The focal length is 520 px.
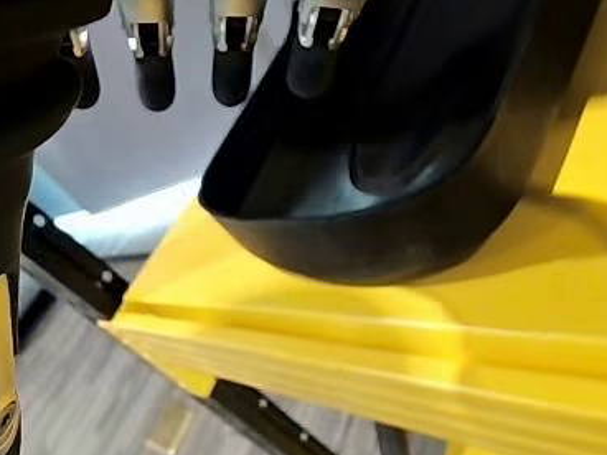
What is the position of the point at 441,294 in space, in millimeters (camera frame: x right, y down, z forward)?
(42, 21, 178)

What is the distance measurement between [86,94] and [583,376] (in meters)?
0.159

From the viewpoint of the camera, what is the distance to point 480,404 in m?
0.160

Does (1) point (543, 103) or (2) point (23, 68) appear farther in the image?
(1) point (543, 103)

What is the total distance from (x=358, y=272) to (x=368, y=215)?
34 mm

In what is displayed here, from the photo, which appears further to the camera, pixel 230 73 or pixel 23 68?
pixel 230 73

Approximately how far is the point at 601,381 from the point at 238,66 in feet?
0.424

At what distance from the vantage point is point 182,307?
0.285m

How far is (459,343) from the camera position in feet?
0.544

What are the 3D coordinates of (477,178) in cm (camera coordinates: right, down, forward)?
(4.9, -1.5, 16.4)

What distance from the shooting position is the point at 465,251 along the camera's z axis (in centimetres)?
17.9

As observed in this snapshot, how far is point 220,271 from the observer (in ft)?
0.939

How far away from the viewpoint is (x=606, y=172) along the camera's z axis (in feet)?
0.568

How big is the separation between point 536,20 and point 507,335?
9.9cm

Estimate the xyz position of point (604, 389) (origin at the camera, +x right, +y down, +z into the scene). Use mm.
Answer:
(69, 38, 141)

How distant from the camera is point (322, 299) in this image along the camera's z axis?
21.0 cm

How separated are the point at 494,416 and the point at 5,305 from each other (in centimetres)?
13.6

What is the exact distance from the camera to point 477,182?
164mm

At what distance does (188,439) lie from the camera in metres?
0.949

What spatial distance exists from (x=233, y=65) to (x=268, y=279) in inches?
4.38
